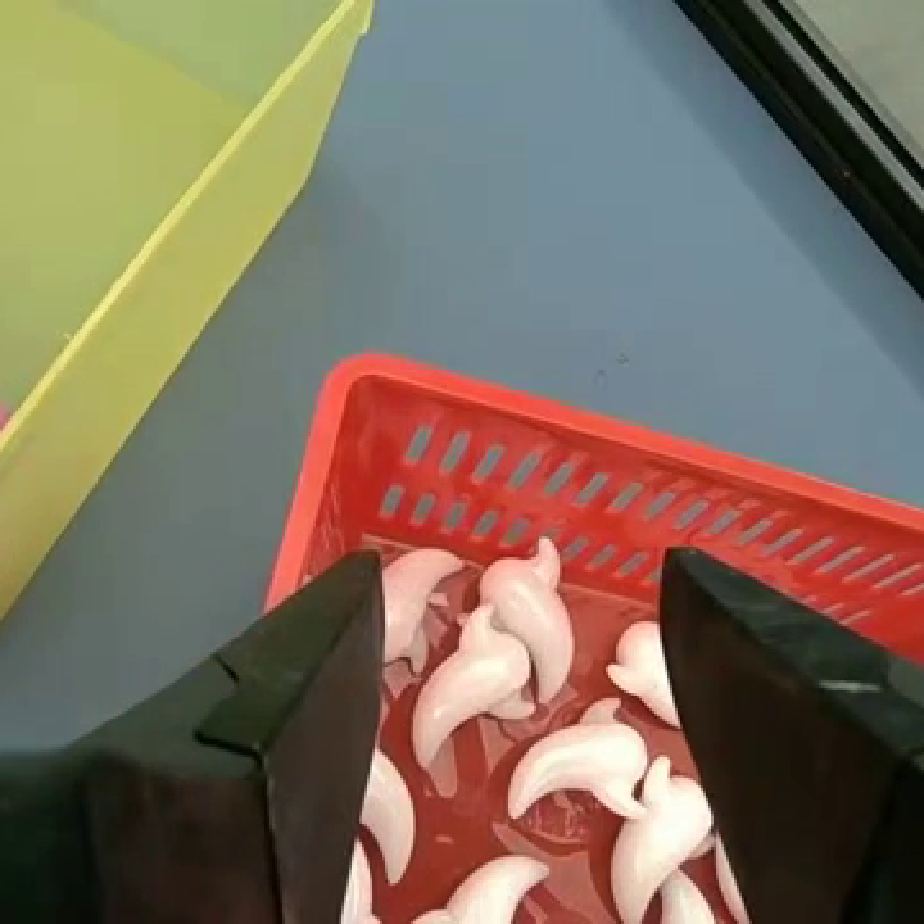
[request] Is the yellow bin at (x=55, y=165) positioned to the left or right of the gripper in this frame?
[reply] Left.
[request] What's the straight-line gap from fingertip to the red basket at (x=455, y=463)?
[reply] Approx. 2.3 inches.
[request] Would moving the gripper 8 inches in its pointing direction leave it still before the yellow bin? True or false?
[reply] False.
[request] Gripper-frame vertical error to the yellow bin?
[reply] Up: 2.1 inches.
